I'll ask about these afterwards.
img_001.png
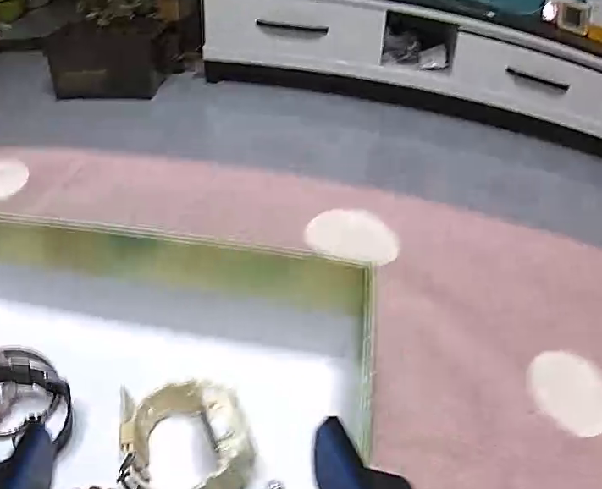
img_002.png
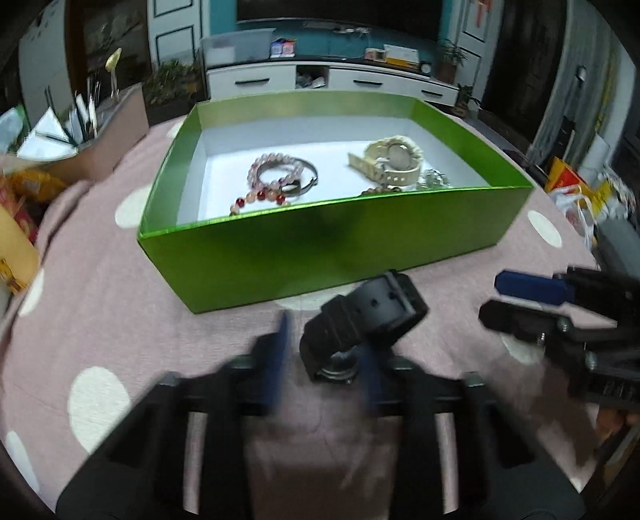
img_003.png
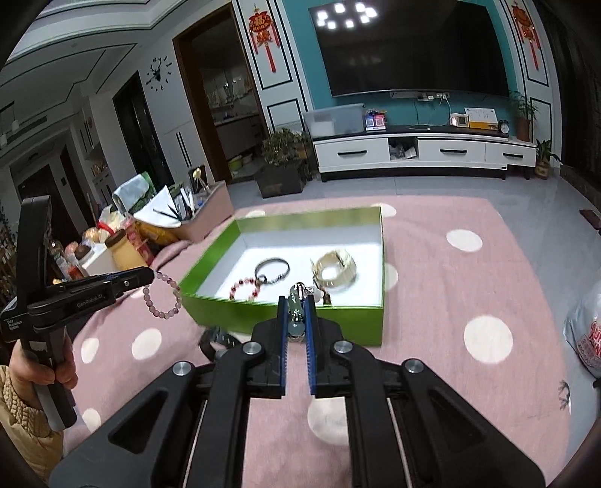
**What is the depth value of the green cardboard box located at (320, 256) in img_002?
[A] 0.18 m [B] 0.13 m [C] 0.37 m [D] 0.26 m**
[B] 0.13 m

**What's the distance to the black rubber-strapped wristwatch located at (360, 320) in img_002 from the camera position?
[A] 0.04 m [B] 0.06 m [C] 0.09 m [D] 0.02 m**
[C] 0.09 m

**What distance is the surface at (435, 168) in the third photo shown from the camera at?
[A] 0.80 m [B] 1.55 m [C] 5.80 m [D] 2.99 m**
[B] 1.55 m

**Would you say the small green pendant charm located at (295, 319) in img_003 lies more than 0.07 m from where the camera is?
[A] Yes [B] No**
[A] Yes

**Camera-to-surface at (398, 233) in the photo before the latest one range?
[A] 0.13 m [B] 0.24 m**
[A] 0.13 m

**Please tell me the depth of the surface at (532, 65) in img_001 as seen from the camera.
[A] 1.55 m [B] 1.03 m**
[A] 1.55 m

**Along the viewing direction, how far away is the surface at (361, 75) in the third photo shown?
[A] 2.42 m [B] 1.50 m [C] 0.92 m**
[B] 1.50 m

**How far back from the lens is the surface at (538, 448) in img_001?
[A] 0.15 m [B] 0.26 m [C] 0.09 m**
[B] 0.26 m

